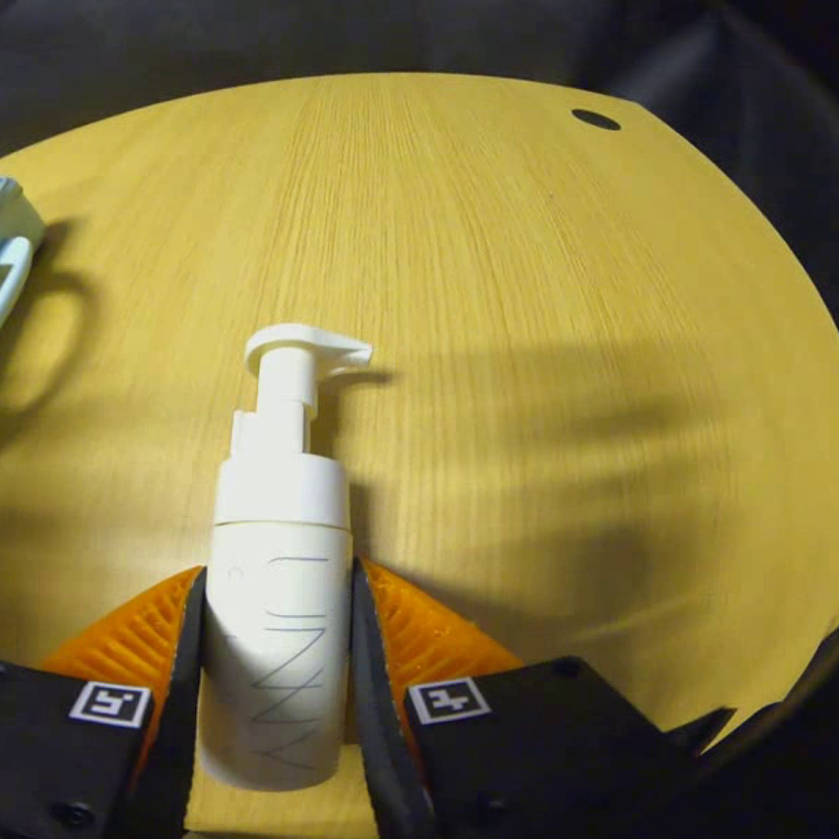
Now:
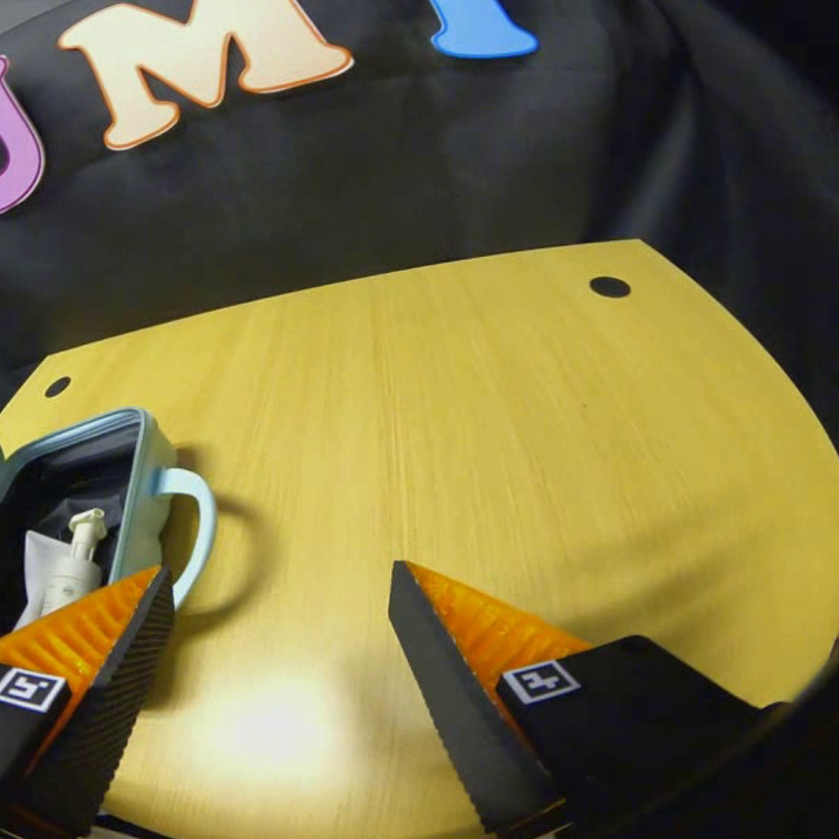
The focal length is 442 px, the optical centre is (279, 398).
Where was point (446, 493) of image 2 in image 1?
[326, 270]
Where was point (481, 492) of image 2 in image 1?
[373, 273]
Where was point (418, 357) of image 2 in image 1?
[338, 141]
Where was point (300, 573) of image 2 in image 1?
[123, 356]
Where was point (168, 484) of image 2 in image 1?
[8, 254]
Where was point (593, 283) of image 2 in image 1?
[575, 112]
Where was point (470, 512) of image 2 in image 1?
[351, 295]
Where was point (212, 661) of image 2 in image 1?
[14, 466]
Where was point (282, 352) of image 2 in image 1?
[190, 140]
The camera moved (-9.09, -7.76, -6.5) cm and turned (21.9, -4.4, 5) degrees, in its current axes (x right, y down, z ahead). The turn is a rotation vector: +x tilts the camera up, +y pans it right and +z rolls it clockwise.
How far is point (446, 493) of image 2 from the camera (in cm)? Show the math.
Match in image 1: (326, 270)
Lens distortion: too large to triangulate
Estimated depth ≈ 33.7 cm
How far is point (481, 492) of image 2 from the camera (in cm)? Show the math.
Match in image 1: (373, 273)
Lens distortion: too large to triangulate
Estimated depth ≈ 32.4 cm
